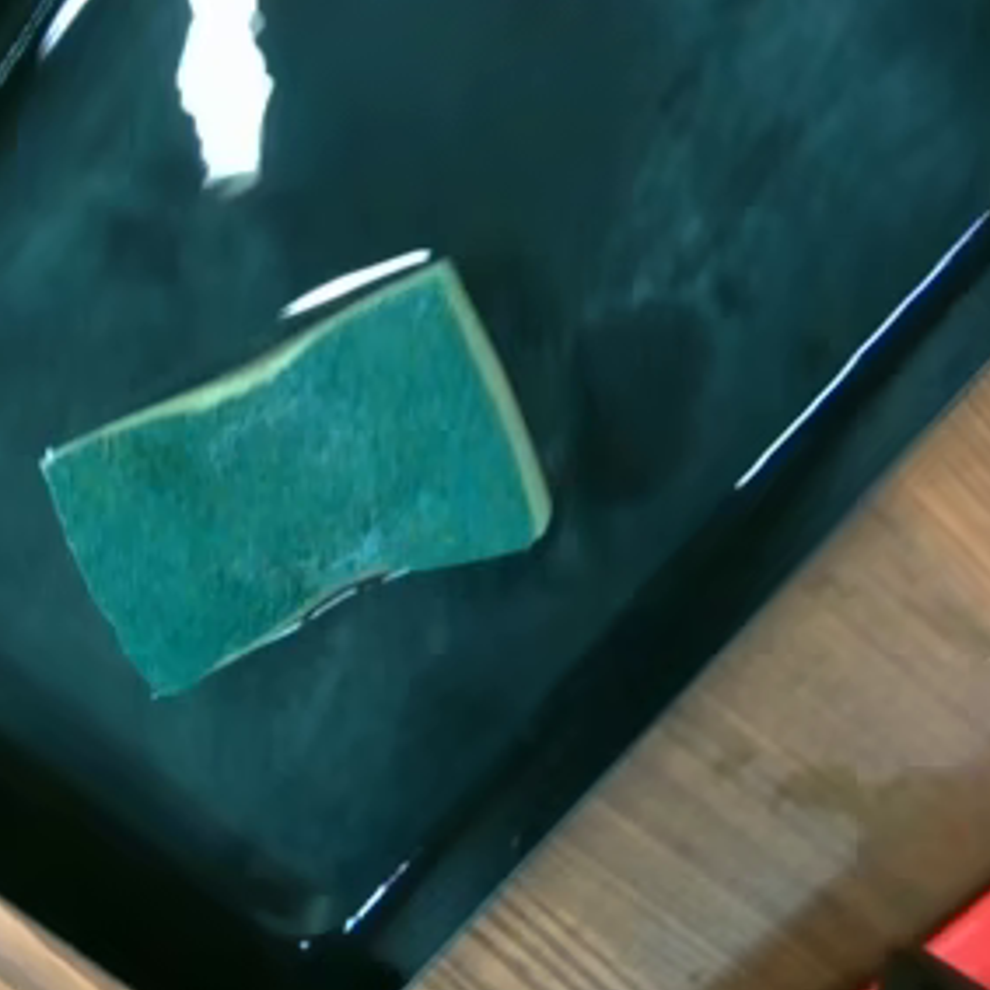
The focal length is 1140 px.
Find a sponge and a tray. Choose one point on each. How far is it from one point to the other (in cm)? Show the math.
Sponge: pixel (334, 470), depth ≈ 22.0 cm
Tray: pixel (764, 187), depth ≈ 22.7 cm
Difference in the image plane ≈ 10.3 cm
Depth difference = 22.7 - 22.0 = 0.7 cm
Distance = √(difference in the image plane² + depth difference²) = √(10.3² + 0.7²) = 10.3 cm
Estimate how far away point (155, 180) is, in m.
0.23
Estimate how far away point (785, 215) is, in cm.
22.8
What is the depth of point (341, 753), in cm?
26.4
